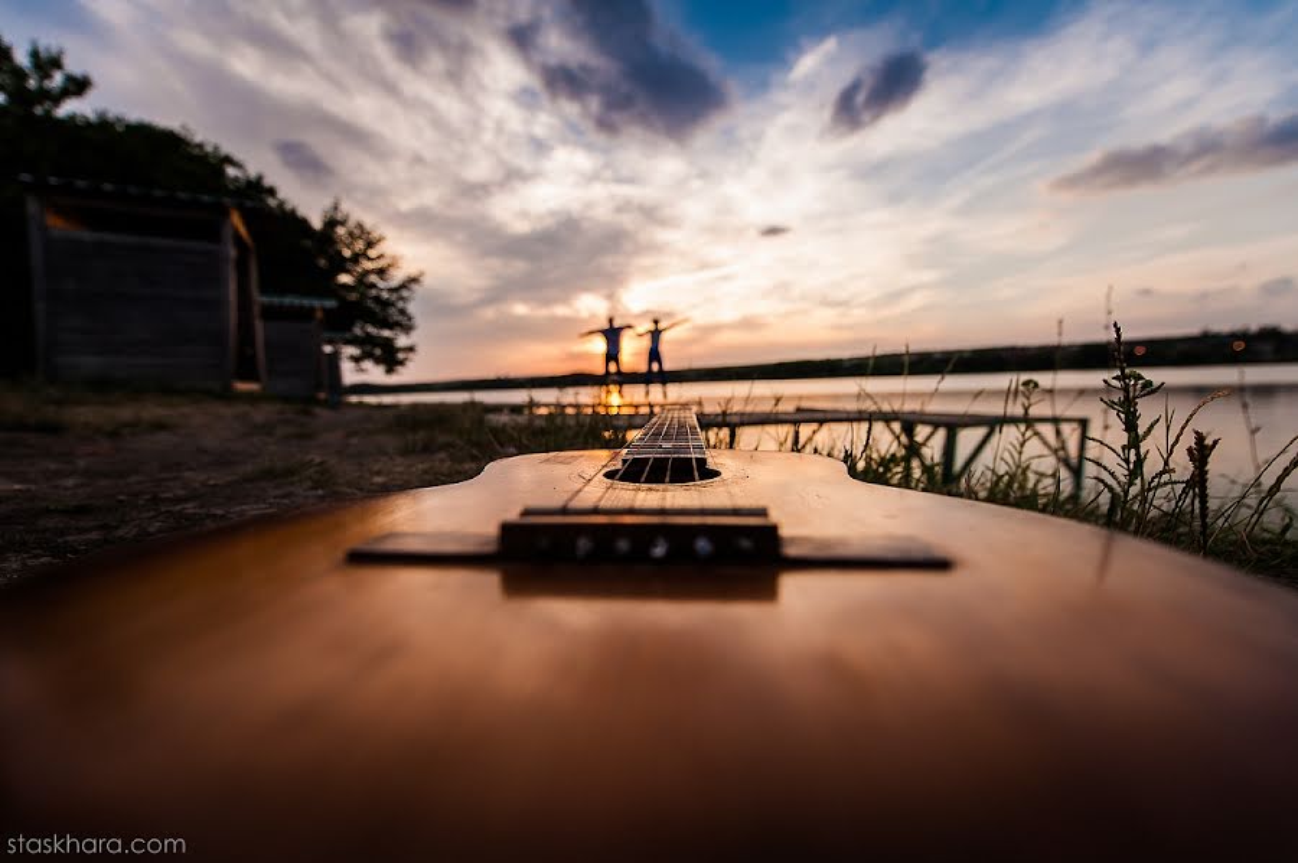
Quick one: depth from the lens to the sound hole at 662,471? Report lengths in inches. The distance between the lens and the sound hole at 662,471 is 20.4 in.
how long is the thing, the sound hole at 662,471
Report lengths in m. The actual length of the sound hole at 662,471 is close to 0.095 m.
